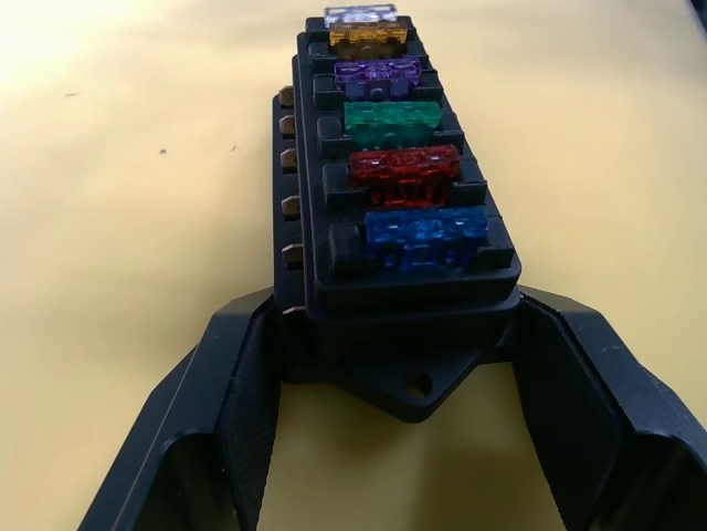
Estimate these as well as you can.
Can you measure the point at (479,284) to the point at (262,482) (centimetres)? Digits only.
5.2
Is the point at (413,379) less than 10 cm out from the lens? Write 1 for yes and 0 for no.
1
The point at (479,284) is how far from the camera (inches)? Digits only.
2.9
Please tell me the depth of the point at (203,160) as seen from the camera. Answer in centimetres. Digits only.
13.9
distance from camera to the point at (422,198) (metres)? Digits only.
0.088
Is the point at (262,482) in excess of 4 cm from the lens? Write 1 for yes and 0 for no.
1
